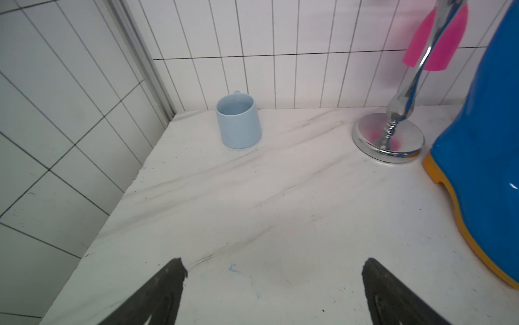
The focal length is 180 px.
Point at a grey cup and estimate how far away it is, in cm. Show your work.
Pixel: (238, 134)
Edges: (233, 93), (244, 147)
Span in pixels = sqrt((244 - 233)^2 + (147 - 93)^2) = 55 px
Real span: about 12.7 cm
Distance = focal length * real span / span in pixels = 180 * 12.7 / 55 = 41.6 cm
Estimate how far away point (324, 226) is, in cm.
29.9
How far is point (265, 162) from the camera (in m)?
0.392
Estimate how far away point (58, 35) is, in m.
0.321
